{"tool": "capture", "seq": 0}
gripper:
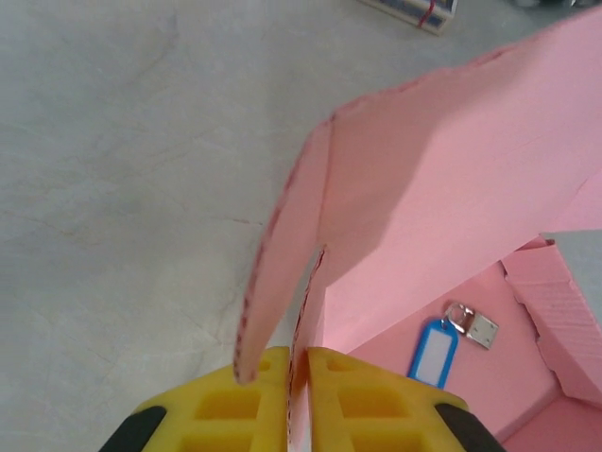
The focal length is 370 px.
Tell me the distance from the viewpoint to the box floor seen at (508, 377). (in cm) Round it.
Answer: approximately 23 cm
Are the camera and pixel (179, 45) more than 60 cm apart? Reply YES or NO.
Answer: NO
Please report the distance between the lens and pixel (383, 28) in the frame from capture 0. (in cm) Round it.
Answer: approximately 27 cm
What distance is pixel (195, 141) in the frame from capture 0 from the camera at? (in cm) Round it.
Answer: approximately 22 cm
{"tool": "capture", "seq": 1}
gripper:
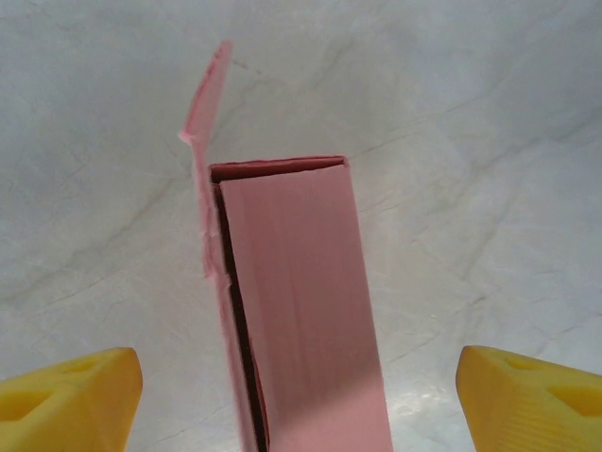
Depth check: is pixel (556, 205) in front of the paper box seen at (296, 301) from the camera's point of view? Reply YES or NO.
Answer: NO
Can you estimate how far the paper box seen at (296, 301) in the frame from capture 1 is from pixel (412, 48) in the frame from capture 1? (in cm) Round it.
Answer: approximately 19 cm
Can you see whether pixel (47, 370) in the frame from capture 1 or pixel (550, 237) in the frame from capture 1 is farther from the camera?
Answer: pixel (550, 237) in the frame from capture 1
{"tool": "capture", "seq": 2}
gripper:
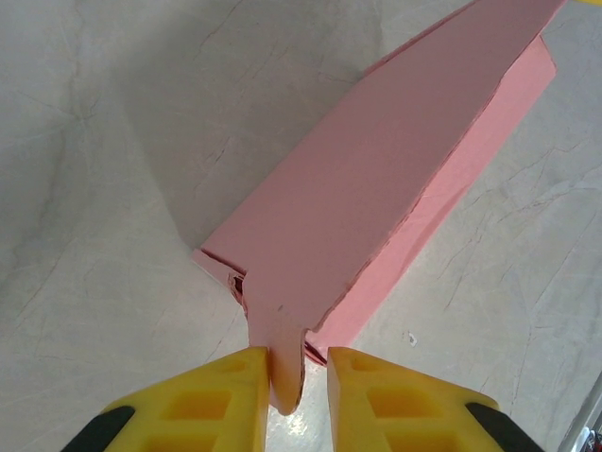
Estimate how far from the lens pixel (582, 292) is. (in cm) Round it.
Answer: approximately 30 cm
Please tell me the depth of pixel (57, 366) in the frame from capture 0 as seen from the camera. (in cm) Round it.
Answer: approximately 18 cm
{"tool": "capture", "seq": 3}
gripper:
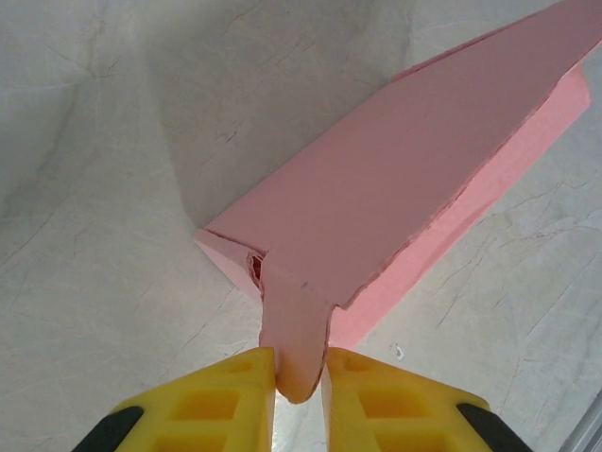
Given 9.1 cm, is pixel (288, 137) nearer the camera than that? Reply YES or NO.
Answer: NO
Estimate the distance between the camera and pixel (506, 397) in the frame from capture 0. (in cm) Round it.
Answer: approximately 23 cm
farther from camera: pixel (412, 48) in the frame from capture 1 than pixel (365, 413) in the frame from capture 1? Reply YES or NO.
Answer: YES
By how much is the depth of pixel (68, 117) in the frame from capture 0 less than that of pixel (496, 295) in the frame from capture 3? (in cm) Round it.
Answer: 6 cm
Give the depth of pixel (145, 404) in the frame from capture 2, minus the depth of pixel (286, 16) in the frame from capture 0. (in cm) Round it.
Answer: -19 cm
